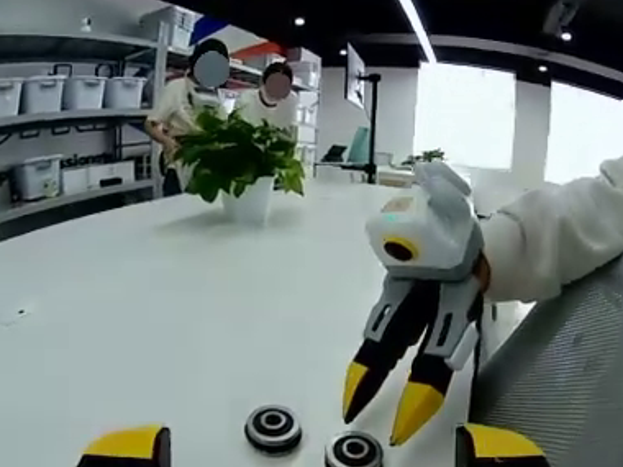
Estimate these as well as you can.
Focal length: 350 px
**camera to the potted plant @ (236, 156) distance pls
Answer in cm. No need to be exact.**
87

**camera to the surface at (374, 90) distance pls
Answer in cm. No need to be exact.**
218

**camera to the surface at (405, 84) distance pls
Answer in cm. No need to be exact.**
557

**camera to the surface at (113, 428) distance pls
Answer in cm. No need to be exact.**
23

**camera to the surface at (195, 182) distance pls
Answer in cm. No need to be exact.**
89

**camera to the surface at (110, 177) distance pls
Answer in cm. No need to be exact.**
236

